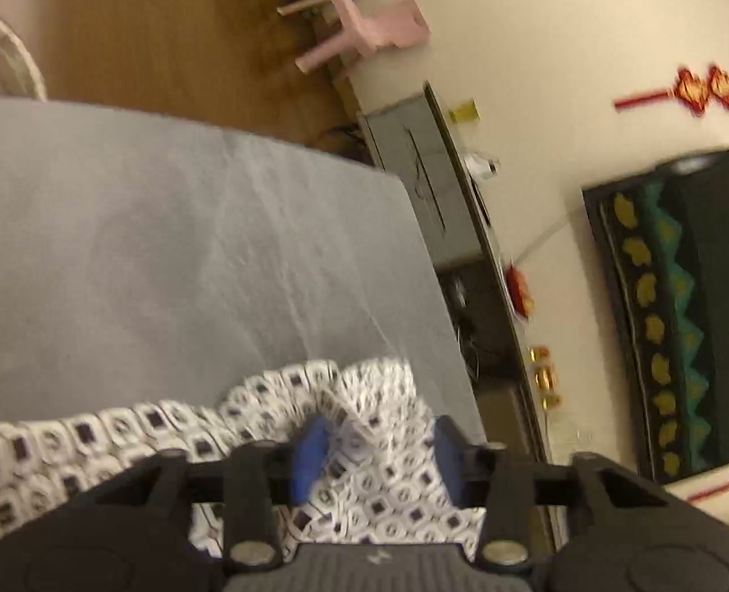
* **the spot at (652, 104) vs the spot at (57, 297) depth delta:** 1.32 m
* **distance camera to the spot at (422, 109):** 1.48 m
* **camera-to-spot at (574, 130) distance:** 1.61 m
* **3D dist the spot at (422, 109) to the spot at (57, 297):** 1.57 m
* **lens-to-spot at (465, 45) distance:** 1.74 m
